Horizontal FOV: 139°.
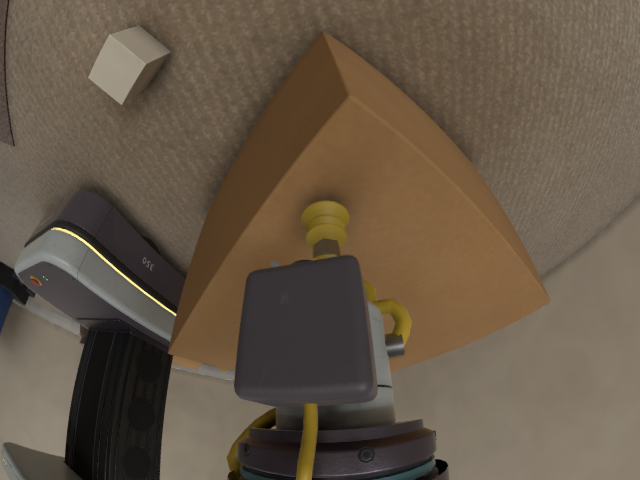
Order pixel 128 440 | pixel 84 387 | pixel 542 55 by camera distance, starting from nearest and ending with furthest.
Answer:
pixel 542 55
pixel 128 440
pixel 84 387

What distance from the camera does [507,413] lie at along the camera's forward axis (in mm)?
851

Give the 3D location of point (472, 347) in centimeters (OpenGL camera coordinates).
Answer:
(83.6, -58.9, -119.8)

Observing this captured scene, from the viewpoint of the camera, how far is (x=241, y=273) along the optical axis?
18.9cm

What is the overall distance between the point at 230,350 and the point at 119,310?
42.8 centimetres

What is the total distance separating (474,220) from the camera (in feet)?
0.493

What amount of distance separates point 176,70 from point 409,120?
1.408 ft

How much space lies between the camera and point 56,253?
1.225 ft

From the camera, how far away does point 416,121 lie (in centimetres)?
19.5

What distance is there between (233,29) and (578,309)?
4.934 ft

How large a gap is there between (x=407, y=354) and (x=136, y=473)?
2.690 feet

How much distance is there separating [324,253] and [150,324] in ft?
2.367

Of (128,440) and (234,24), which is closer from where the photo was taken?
(234,24)

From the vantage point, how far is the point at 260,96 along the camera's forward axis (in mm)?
414

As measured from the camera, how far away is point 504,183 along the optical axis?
0.562 m

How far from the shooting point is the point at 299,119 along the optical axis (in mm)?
150

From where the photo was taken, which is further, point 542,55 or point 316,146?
point 542,55

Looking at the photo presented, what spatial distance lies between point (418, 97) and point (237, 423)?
8.082 ft

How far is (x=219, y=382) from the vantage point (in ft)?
6.416

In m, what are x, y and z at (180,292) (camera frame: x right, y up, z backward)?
(-0.452, -0.170, -0.762)

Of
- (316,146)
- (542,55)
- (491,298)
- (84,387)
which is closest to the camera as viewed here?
(316,146)

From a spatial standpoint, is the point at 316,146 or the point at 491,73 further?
the point at 491,73

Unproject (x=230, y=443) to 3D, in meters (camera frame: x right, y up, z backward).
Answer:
(-0.747, -1.699, -1.657)
